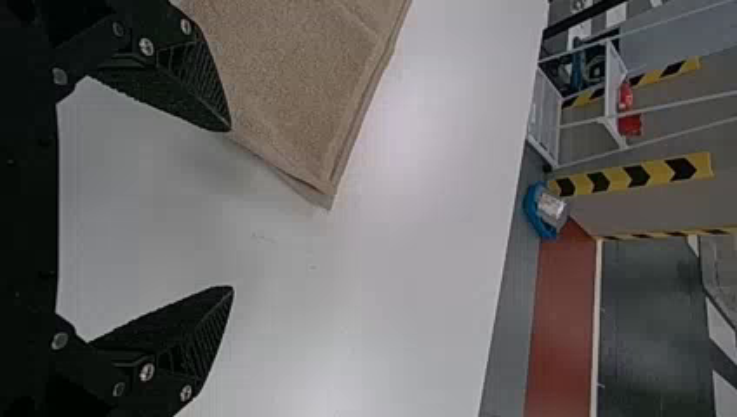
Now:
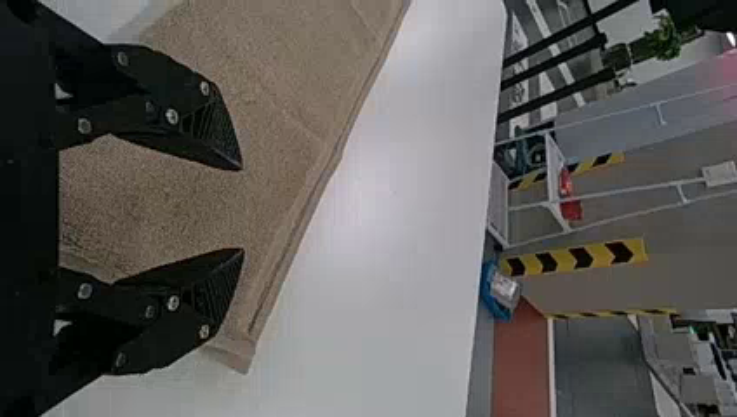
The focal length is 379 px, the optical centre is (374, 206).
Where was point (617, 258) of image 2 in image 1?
[678, 174]
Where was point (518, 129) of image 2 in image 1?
[577, 40]
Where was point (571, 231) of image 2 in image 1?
[627, 149]
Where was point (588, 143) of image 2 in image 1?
[657, 48]
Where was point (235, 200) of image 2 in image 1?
[312, 81]
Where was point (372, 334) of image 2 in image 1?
[423, 199]
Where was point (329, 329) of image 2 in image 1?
[388, 190]
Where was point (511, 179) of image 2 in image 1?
[565, 97]
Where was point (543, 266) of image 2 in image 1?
[594, 186]
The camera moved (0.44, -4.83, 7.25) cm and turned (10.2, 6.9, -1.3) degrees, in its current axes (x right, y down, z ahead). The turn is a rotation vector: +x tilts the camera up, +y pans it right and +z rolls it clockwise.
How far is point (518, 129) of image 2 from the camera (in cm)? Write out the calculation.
Same point in image 1: (577, 40)
Lens distortion: small
With the camera's turn undone = (577, 40) rotated by (-10.2, -6.9, 1.3) degrees = (515, 125)
Disparity in y = 125 - 129 = -4 px, too small to triangulate
Depth: about 296.0 cm
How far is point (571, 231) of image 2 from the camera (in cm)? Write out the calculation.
Same point in image 1: (627, 149)
Lens distortion: small
With the camera's turn undone = (627, 149) rotated by (-10.2, -6.9, 1.3) degrees = (564, 223)
Disparity in y = 223 - 231 = -8 px, too small to triangulate
Depth: about 214.6 cm
